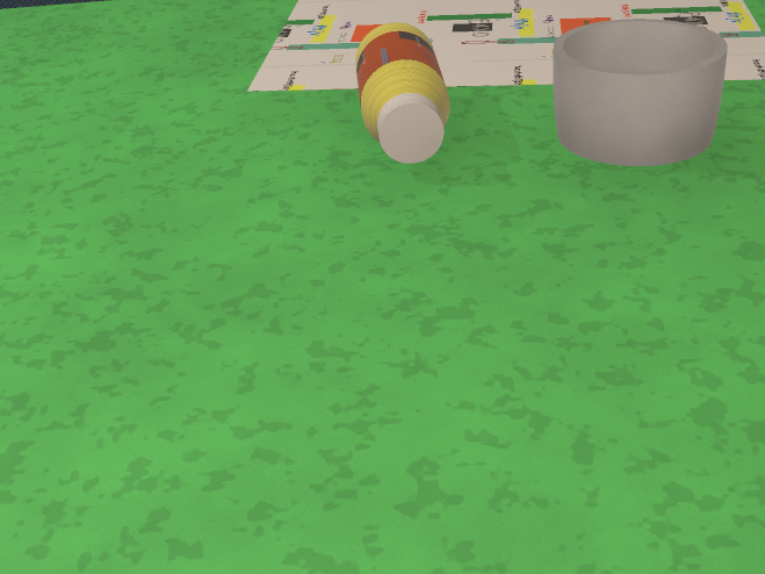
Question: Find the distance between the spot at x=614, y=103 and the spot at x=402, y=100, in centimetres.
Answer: 9.6

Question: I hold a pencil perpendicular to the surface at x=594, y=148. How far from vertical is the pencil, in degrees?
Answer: 82

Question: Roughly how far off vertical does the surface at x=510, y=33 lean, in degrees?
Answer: 90

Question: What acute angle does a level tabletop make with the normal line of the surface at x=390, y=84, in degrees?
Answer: 57

